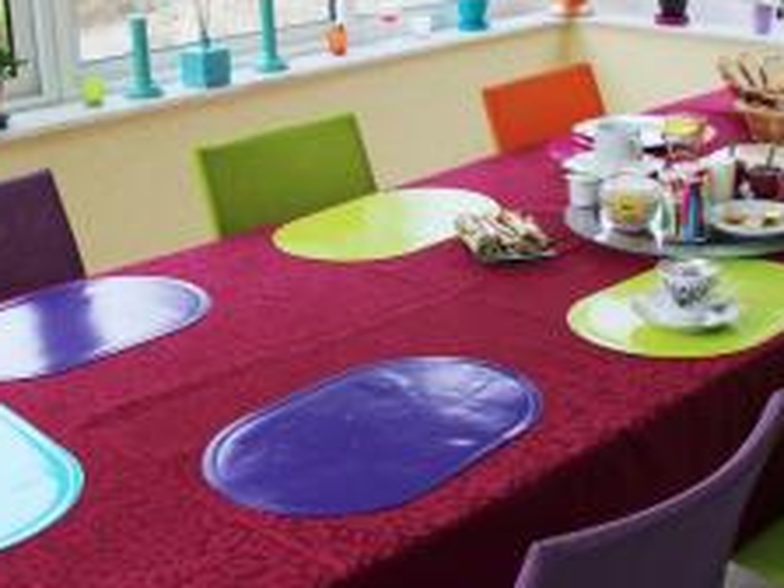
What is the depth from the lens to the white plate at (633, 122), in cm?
299.8
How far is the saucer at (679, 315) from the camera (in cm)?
194.7
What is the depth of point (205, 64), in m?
3.674
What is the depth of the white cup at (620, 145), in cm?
268.0
